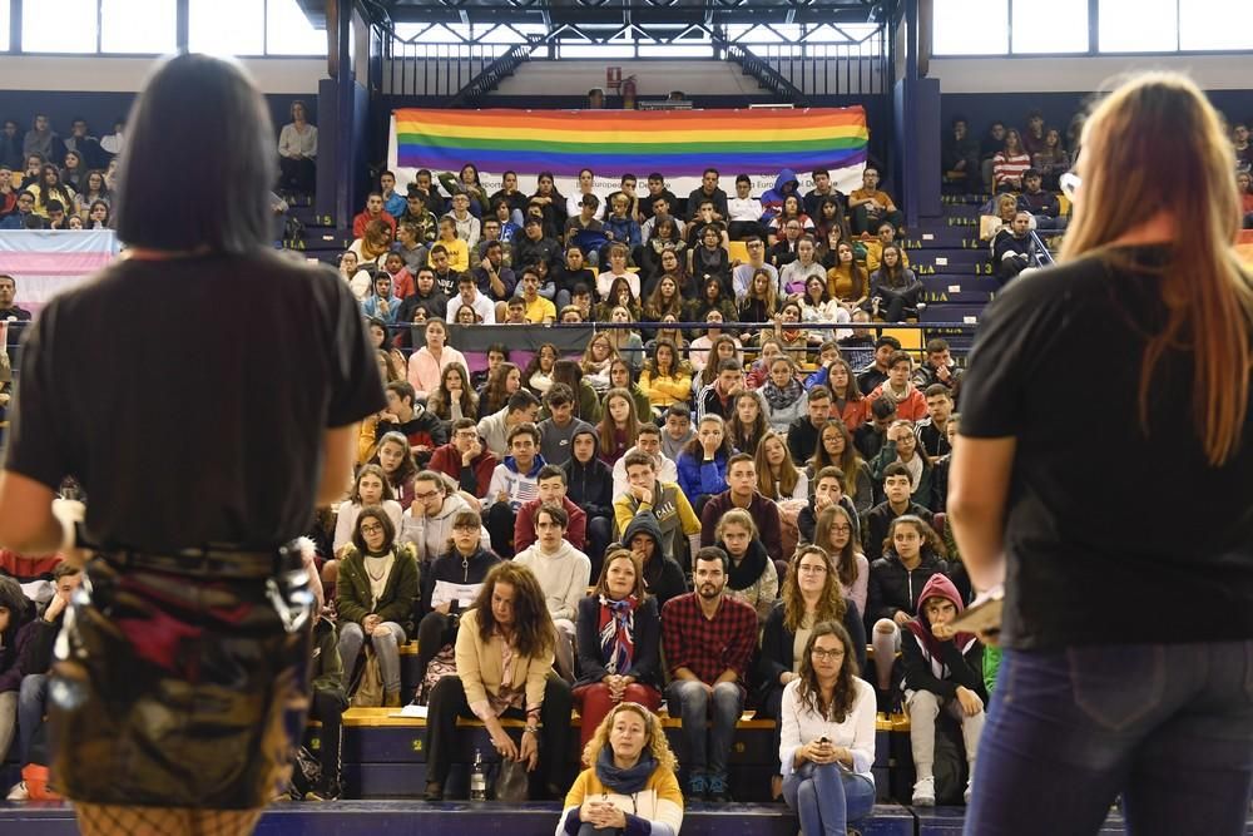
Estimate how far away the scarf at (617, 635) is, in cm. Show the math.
Endpoints: (617, 600), (615, 674)
True span ≈ 36.2 cm
Span in the image = √((617 - 615)² + (674 - 600)²) = 74 px
Focal length ≈ 1430 px
Distance = focal length × true span / span in the image = 1430 × 36.2 / 74 = 699.5 cm
